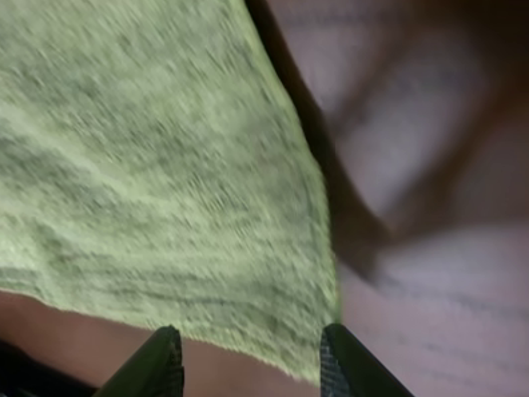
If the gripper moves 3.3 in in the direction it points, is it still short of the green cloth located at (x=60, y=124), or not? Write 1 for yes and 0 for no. 0
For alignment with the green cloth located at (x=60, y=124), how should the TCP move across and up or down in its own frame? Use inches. left 2.0 in and up 1.6 in
